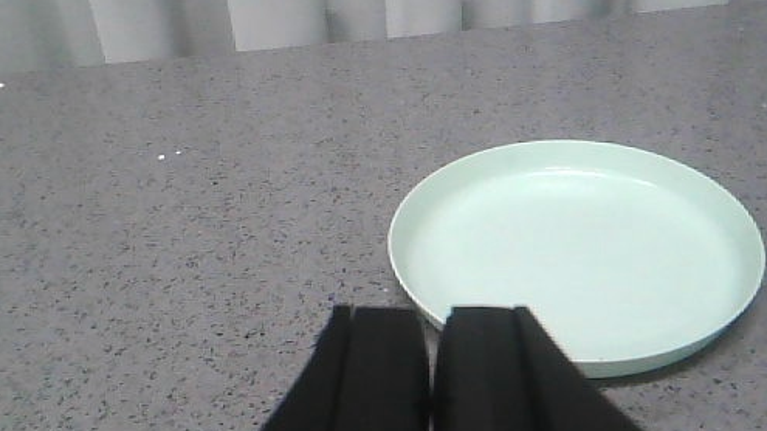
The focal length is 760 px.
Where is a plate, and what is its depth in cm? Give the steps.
Position in the image: (631, 255)
Endpoints: (406, 196), (747, 304)
Size in the image = √((747 - 406)² + (304 - 196)²) = 358 px
Actual size ≈ 18.3 cm
Distance from the camera = focal length × actual size / size in the image = 760 × 18.3 / 358 = 38.8 cm
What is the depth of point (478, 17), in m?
0.735
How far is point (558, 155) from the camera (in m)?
0.469
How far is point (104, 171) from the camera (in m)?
0.512
